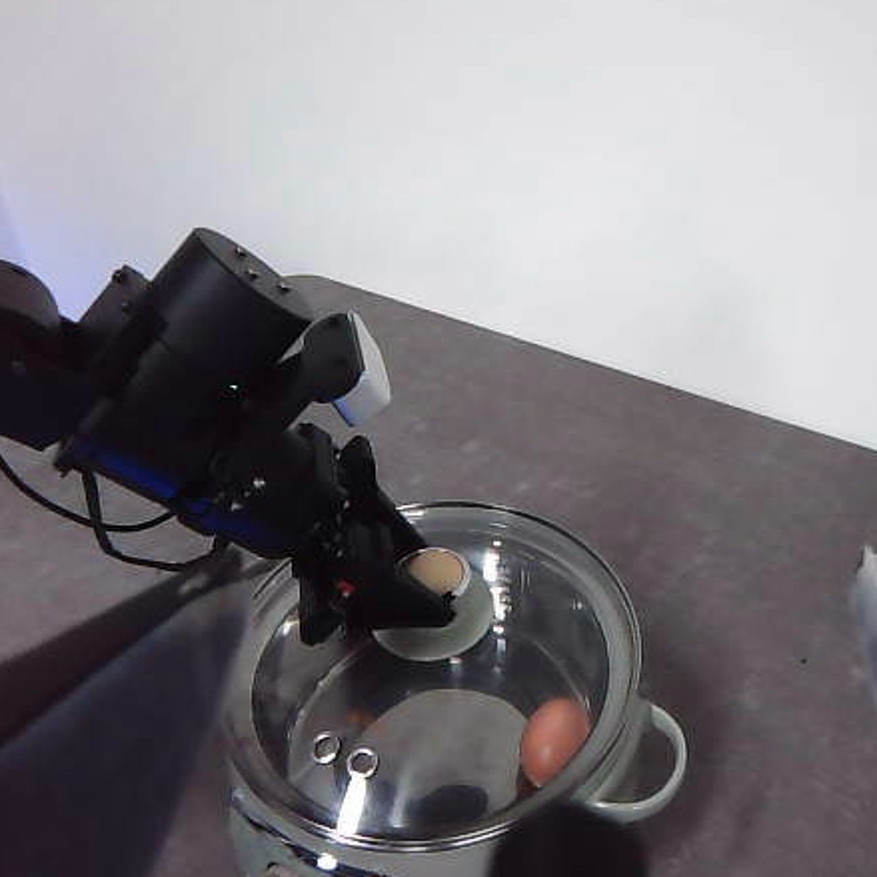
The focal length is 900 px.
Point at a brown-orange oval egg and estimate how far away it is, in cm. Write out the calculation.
Position in the image: (556, 738)
Edges: (521, 767), (582, 707)
Span in the image = sqrt((582 - 521)^2 + (767 - 707)^2) = 86 px
True span: about 5.0 cm
Depth = focal length * true span / span in the image = 900 * 5.0 / 86 = 52.3 cm
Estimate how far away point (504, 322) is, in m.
1.04
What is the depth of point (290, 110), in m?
1.01
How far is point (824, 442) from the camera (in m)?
0.90
